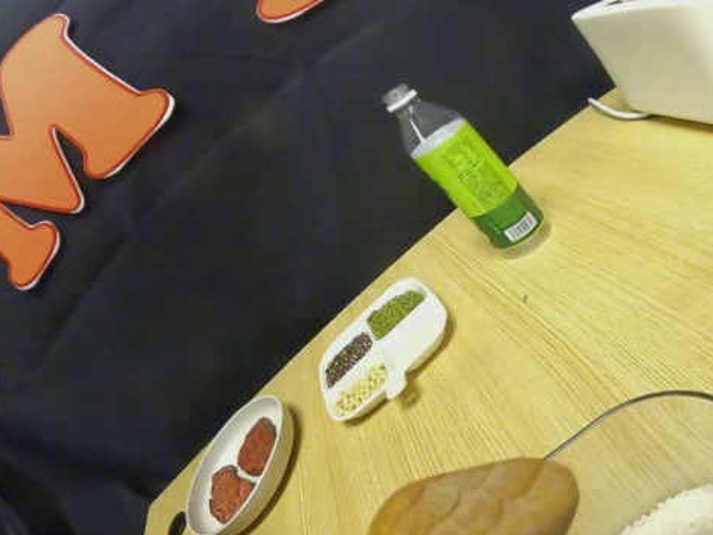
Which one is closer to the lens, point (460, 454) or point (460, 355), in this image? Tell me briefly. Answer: Point (460, 454) is closer to the camera.
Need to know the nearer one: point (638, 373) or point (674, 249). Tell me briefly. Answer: Point (638, 373) sits closer.
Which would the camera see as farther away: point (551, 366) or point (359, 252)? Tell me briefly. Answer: Point (359, 252).
